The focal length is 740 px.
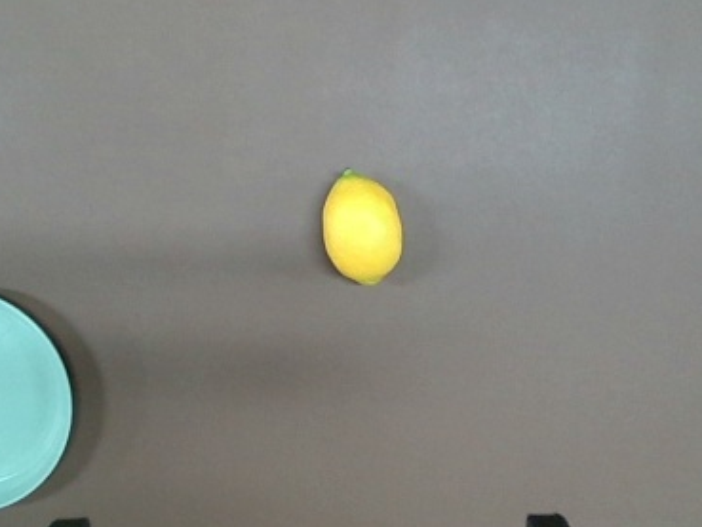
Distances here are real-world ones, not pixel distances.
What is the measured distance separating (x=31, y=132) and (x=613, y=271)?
49.9 centimetres

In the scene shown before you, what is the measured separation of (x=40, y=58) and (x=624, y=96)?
479 millimetres

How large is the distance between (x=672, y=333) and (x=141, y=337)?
0.45 metres

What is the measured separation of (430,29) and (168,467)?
43.5 cm

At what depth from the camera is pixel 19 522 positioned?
2.178 feet

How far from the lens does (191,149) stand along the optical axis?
24.09 inches

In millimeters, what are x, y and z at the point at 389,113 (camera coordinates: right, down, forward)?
(31, -123, 600)

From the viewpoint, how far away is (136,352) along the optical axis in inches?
25.12

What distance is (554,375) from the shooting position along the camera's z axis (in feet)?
2.04

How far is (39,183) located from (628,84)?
494 millimetres

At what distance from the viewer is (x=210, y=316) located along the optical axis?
2.069ft

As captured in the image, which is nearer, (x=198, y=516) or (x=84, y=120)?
(x=84, y=120)

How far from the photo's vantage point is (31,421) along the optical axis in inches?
25.24

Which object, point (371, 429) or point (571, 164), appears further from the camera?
point (371, 429)

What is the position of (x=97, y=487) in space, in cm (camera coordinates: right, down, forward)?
(-22.5, 20.0, 65.6)

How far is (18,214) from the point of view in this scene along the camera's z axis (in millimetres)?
626

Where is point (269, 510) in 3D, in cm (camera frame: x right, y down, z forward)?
(-7.2, 21.8, 65.1)

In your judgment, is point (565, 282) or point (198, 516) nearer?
point (565, 282)

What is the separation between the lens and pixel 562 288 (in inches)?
24.10

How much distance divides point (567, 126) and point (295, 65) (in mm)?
227

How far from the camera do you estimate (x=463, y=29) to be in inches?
23.16
